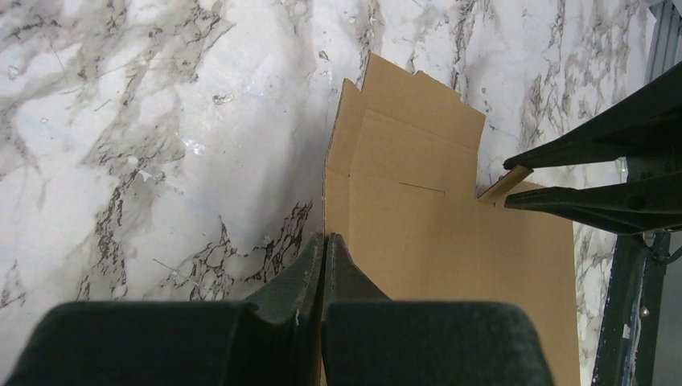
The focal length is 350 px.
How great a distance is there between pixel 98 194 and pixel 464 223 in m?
0.231

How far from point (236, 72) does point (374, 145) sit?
9.6cm

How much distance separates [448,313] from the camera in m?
0.033

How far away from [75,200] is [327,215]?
123mm

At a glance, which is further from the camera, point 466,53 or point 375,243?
point 466,53

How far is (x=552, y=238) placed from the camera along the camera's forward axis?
1.133 feet

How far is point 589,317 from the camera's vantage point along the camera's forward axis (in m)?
0.380

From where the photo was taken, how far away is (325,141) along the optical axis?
0.238 metres

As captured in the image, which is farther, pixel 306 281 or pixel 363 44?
pixel 363 44

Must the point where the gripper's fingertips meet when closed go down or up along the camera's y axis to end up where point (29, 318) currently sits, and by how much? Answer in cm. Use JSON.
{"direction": "down", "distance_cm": 3.6}

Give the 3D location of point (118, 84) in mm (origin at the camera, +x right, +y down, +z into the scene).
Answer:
(-118, -59, 181)

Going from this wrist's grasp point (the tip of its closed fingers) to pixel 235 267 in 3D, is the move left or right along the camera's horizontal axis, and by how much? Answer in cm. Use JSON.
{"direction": "left", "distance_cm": 5.6}

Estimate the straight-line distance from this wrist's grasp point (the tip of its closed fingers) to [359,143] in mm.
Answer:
69

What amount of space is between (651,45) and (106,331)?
2.448 feet

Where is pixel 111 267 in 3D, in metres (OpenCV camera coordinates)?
(-0.116, 0.035, 0.172)

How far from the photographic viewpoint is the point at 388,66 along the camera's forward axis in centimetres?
20.1

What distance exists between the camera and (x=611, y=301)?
1.332ft

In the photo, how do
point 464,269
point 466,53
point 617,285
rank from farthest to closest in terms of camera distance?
point 617,285 > point 466,53 > point 464,269

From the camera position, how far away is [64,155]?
0.548 feet

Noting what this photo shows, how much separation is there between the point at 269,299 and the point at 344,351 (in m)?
0.051

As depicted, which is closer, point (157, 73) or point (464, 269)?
point (157, 73)

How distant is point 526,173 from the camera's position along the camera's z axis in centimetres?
25.3

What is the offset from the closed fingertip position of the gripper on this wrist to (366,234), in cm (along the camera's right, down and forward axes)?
(2.0, 0.2, 4.8)

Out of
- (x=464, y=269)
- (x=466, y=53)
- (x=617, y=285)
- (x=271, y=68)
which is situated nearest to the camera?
(x=271, y=68)

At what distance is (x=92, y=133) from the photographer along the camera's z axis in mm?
173

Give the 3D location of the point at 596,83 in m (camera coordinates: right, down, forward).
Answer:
(0.318, -0.144, 0.435)

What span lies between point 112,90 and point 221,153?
62 millimetres
